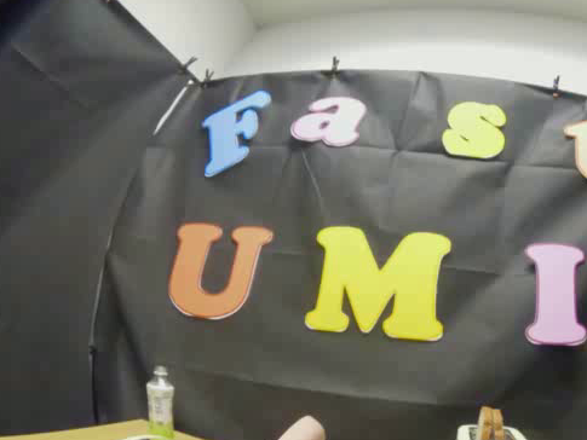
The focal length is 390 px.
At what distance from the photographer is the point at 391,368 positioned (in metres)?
0.832

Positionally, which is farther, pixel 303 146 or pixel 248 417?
pixel 303 146

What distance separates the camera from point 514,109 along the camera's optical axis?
43.71 inches

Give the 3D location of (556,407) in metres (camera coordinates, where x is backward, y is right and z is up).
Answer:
(-0.657, 0.592, -0.509)

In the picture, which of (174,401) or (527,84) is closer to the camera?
(174,401)

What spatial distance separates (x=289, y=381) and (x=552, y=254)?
0.777m

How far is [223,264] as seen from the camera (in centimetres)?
109.1

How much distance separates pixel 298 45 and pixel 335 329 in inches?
51.44

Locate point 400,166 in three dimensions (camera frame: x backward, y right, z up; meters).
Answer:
(-1.093, 0.293, 0.179)

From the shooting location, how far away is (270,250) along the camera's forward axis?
1.067 meters

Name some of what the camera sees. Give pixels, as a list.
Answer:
- bottle (160, 412)

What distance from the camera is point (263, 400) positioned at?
2.928ft

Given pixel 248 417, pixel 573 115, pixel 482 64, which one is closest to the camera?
pixel 248 417

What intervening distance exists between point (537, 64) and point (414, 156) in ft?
2.403

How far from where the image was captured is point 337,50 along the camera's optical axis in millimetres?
1435

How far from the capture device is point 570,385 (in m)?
0.670

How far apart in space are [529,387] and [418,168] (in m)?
0.749

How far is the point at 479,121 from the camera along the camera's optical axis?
43.70 inches
